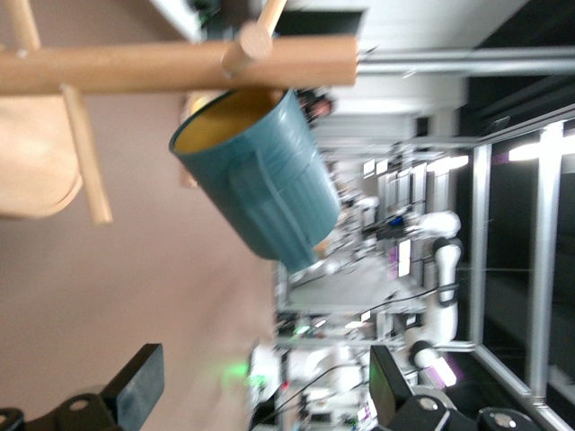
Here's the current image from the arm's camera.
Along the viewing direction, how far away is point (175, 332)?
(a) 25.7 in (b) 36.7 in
a

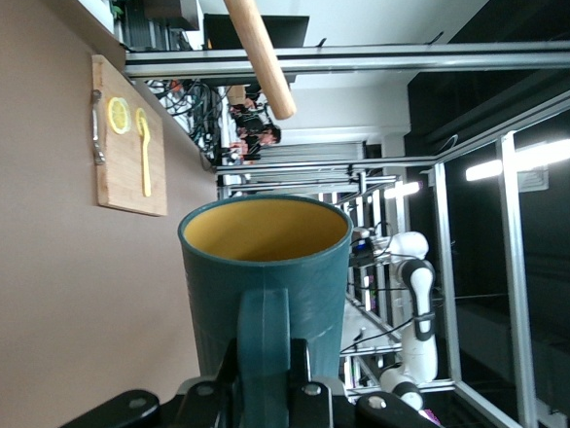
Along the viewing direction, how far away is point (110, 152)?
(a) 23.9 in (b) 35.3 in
a

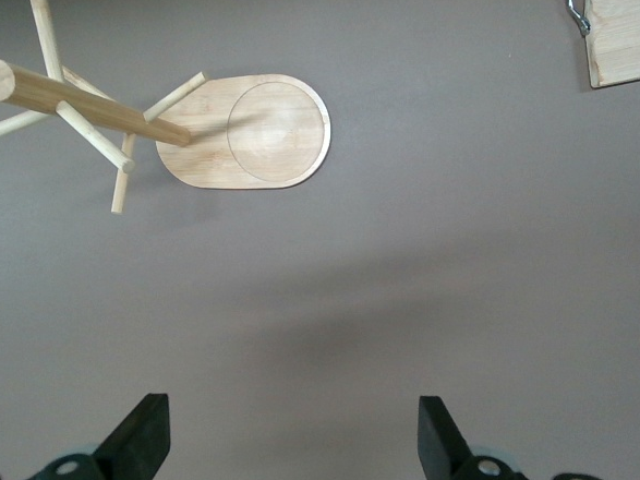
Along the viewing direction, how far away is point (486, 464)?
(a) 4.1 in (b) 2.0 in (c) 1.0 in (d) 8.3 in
a

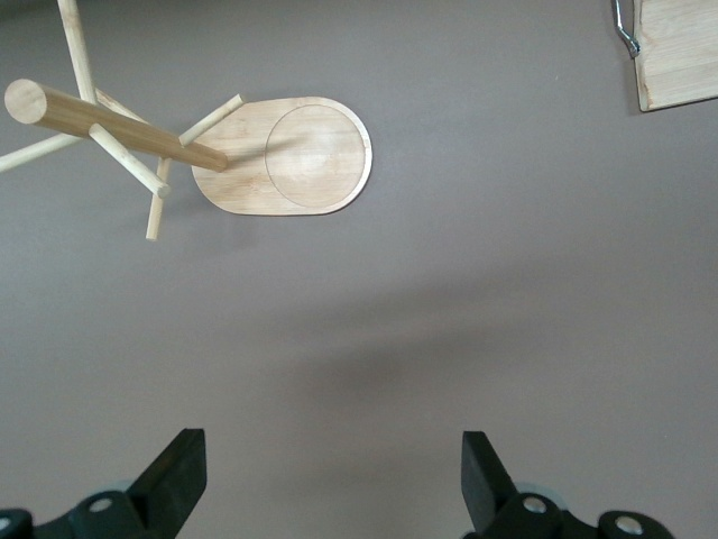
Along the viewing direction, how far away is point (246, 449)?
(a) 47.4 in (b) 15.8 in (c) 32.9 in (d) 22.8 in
d

